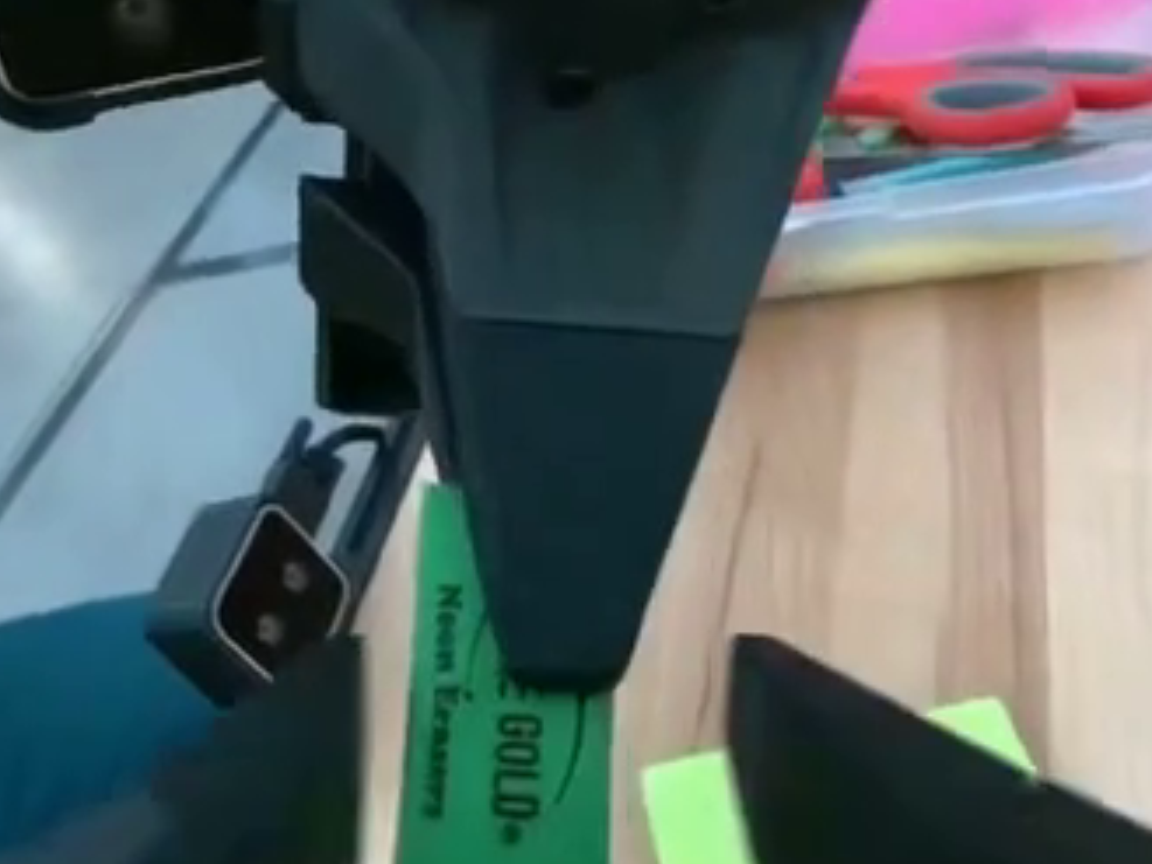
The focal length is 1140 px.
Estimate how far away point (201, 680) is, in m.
0.306
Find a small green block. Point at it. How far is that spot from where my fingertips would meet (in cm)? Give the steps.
Where the fingertips would meet: pixel (543, 681), depth ≈ 10.9 cm
Small green block: pixel (505, 781), depth ≈ 11.0 cm
Ahead = object depth - fingertip depth = 11.0 - 10.9 = 0.1 cm
Right of the fingertips ≈ -0.4 cm
Down from the fingertips ≈ 1.0 cm
Straight-line distance = √(ahead² + right² + down²) = √(0.1² + (-0.4)² + 1.0²) = 1.1 cm
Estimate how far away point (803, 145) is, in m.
0.119
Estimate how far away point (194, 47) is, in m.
0.166
